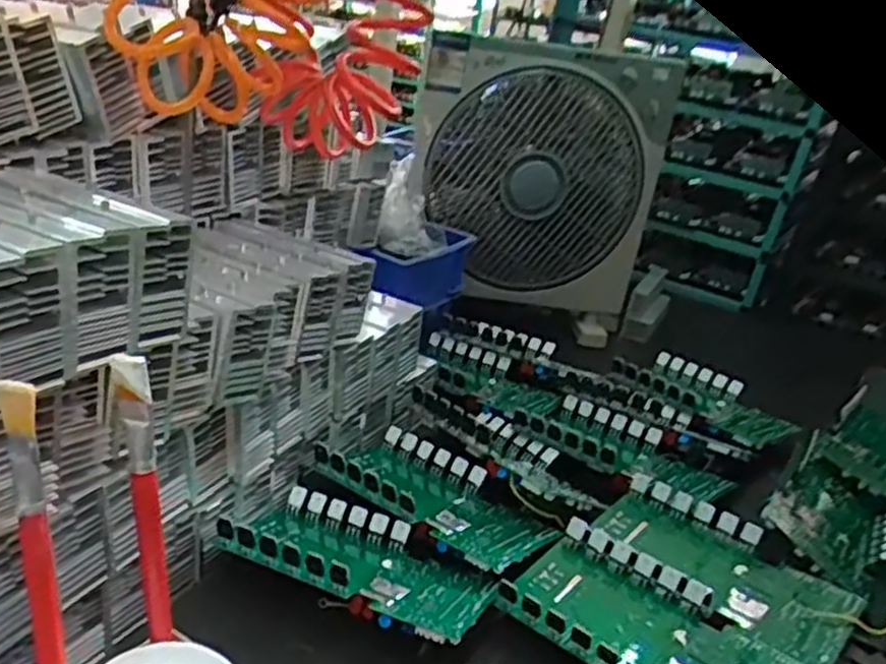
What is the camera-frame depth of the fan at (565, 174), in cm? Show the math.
Edges: (558, 44), (516, 303)
Physical size across the line of sight ≈ 37.8 cm
Apparent size = √((558 - 516)² + (303 - 44)²) = 262 px
Focal length ≈ 790 px
Depth = focal length × physical size / apparent size = 790 × 37.8 / 262 = 114.0 cm
